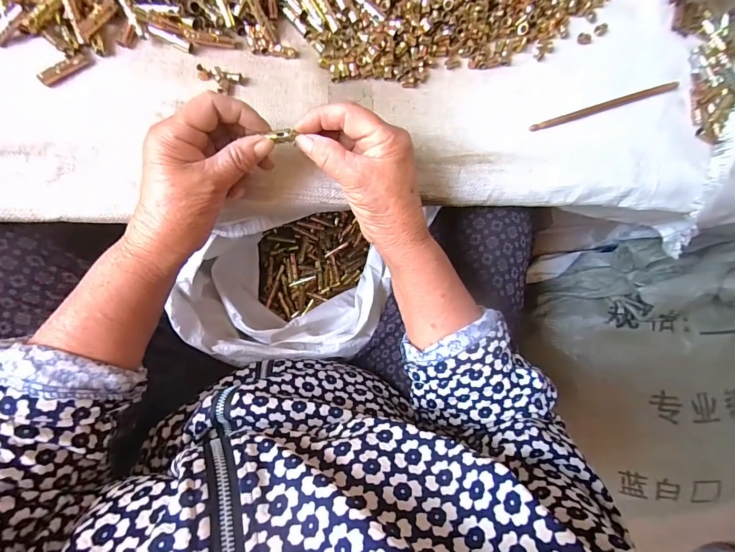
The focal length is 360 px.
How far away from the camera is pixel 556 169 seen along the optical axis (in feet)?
1.158

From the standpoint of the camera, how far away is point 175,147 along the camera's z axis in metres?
0.238

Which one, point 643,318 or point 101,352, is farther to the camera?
point 643,318

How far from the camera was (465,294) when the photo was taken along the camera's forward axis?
0.300 metres

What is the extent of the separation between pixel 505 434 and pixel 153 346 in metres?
0.340

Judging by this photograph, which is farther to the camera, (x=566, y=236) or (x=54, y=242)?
(x=566, y=236)

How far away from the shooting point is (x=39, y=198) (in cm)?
29.7

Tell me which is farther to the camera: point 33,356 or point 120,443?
point 120,443

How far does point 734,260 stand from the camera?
537mm

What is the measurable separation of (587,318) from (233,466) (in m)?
0.608

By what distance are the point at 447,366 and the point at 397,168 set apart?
16.2cm

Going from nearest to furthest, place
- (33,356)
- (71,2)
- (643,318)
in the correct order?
(33,356) < (71,2) < (643,318)

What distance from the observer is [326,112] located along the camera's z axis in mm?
257

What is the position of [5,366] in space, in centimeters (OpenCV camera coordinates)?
(-22.5, 5.6, 22.6)

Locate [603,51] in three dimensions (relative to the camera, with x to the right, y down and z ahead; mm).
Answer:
(252, -240, 388)

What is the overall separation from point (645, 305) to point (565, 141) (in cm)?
37.9

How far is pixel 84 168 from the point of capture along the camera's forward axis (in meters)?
0.302

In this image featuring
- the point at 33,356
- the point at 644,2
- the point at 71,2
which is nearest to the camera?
the point at 33,356

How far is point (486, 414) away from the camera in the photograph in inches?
11.71

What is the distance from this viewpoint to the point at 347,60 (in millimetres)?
340

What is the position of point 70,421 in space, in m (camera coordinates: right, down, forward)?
(-0.194, 0.095, 0.237)

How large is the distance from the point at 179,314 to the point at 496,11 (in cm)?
45.1
